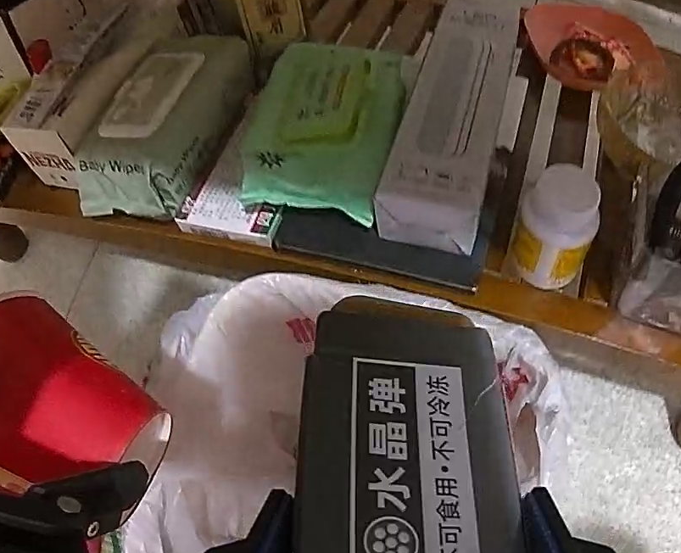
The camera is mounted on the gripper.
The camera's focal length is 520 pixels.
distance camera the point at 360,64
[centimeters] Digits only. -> 39.1
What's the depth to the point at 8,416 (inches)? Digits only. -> 6.0
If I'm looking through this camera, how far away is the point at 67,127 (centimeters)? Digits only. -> 38.5
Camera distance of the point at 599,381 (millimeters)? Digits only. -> 476
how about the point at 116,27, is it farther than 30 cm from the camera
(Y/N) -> Y
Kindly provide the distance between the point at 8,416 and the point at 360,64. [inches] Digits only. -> 13.5
